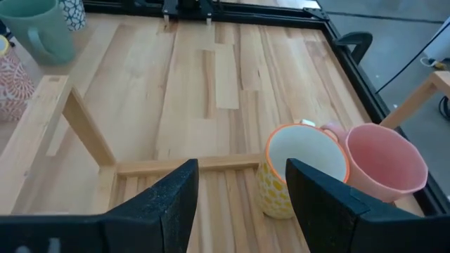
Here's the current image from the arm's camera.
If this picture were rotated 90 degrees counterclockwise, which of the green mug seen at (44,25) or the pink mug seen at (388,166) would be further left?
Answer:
the green mug
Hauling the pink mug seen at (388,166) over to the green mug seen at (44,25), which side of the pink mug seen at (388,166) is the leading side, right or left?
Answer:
left
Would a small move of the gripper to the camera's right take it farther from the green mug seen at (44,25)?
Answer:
yes
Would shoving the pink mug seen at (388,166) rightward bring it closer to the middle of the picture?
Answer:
no
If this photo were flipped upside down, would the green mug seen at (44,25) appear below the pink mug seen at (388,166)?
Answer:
yes
